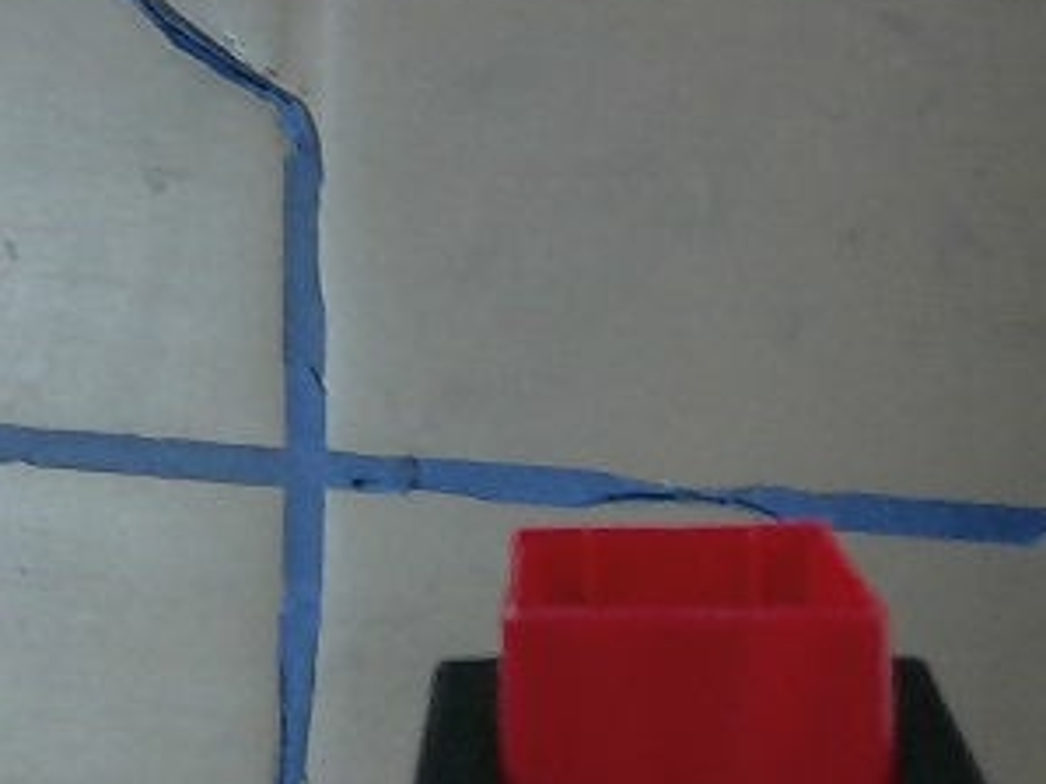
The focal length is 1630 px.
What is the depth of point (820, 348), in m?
0.37
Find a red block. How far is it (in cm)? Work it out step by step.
Position in the image: (697, 698)
Edges: (502, 768), (893, 768)
Span in the image = 893 - 502 = 391 px
True span ≈ 3.2 cm
Depth = focal length * true span / span in the image = 1630 * 3.2 / 391 = 13.3 cm
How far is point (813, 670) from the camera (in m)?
0.13
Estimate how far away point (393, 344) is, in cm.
38.1
